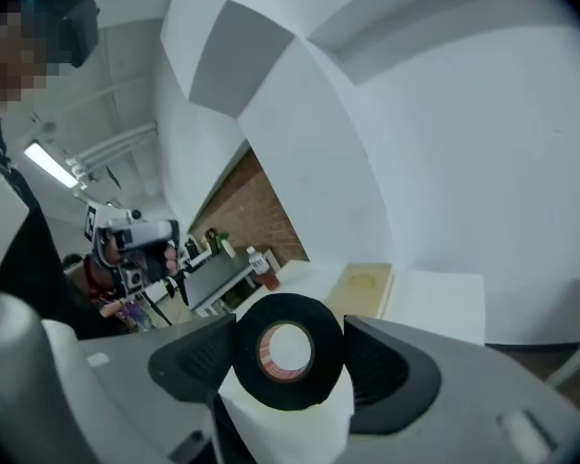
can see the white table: true
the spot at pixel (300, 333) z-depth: 15.3 inches
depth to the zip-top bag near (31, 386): can't see any zip-top bag
